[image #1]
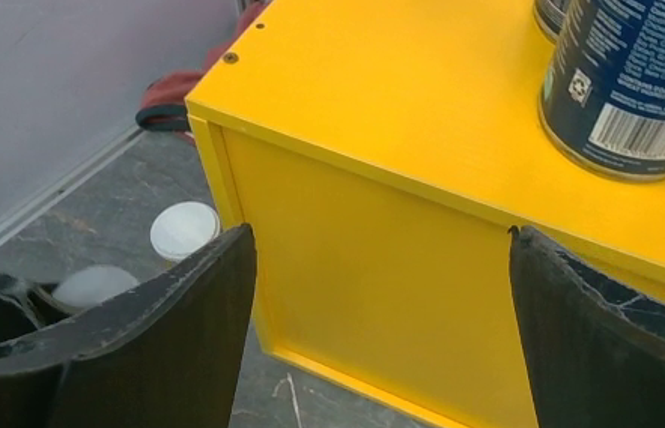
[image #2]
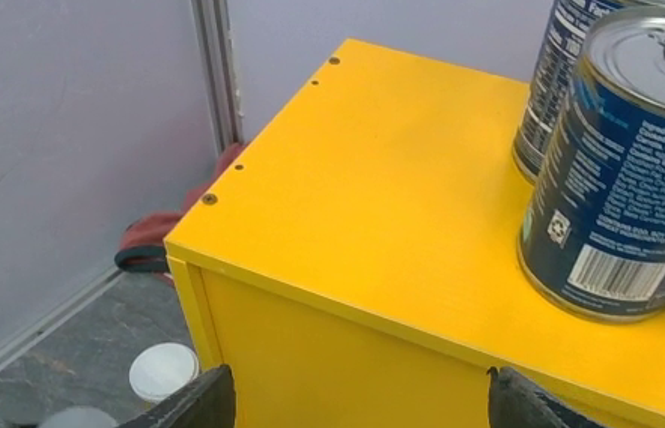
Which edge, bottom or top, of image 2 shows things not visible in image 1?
top
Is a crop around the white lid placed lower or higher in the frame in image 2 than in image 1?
lower
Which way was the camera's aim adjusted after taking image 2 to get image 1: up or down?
down
